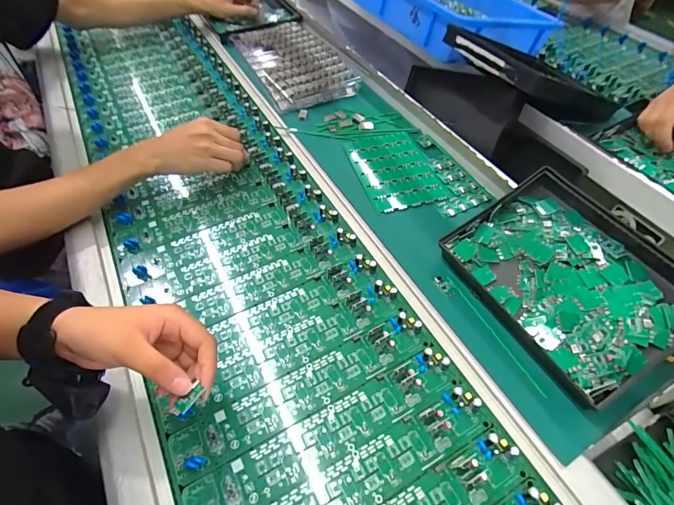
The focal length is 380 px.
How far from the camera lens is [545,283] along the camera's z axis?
0.424 meters

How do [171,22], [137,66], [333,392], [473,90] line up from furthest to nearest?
[171,22] → [137,66] → [473,90] → [333,392]

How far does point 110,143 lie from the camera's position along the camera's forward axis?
0.649m

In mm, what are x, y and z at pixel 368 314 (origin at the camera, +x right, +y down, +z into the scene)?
(38, 73, 447)

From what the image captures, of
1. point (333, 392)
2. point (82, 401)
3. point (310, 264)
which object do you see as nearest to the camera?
point (82, 401)

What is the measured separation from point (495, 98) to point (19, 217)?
0.740m

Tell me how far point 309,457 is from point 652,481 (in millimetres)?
376

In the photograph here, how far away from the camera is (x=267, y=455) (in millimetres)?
357

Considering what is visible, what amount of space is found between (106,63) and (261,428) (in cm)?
86.1

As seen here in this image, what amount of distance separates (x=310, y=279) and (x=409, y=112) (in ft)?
1.224

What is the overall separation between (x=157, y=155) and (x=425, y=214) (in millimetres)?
370

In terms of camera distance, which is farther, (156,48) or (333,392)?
(156,48)

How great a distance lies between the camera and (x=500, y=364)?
1.330 ft

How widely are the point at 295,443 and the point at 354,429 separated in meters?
0.058

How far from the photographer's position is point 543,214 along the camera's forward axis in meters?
0.463

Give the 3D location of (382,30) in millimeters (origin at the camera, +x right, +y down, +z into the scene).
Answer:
(116, -560, 956)

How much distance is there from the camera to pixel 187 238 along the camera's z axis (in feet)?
1.712

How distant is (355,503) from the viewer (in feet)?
1.094

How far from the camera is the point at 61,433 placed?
472mm

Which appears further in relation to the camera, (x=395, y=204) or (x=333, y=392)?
(x=395, y=204)

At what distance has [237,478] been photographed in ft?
1.134

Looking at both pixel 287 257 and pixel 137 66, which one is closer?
pixel 287 257

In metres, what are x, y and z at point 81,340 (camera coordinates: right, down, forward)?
(-0.196, 0.068, 0.295)
